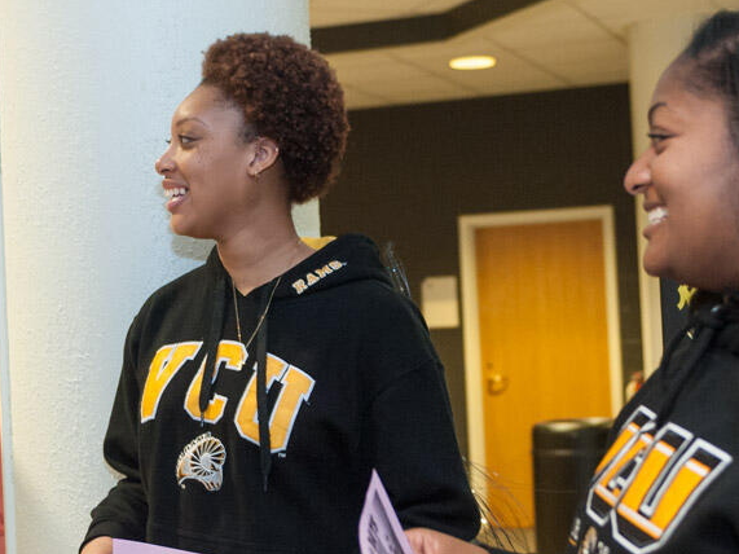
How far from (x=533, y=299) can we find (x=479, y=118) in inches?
55.1

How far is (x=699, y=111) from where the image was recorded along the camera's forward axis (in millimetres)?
1118

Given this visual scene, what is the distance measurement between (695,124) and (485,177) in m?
8.60

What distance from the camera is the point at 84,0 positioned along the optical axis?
209cm

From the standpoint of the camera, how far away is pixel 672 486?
1.05 m

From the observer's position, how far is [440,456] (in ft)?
5.26

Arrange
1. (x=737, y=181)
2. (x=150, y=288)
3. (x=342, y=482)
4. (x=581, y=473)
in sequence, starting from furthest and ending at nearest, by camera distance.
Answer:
(x=581, y=473) → (x=150, y=288) → (x=342, y=482) → (x=737, y=181)

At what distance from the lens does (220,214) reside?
1.76 meters

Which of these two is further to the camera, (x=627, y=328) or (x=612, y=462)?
(x=627, y=328)

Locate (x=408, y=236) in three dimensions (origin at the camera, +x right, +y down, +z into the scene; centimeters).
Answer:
(29, -31, 978)

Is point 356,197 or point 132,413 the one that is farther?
point 356,197

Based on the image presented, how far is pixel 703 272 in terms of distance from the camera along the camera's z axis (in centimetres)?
113

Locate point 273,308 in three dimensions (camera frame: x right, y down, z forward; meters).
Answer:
(-0.13, 0.04, 1.69)

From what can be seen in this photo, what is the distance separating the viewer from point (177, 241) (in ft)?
6.88

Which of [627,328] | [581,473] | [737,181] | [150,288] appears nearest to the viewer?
[737,181]

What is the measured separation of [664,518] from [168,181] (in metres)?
0.96

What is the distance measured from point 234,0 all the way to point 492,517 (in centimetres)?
125

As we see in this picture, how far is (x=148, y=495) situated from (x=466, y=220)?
26.3 ft

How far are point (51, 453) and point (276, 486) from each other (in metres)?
0.64

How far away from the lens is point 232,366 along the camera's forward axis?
1.69 metres

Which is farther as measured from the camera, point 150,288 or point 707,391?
point 150,288

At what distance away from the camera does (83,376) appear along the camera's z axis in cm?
211

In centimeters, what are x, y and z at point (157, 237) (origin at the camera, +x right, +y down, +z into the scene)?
(-34, -6, 209)
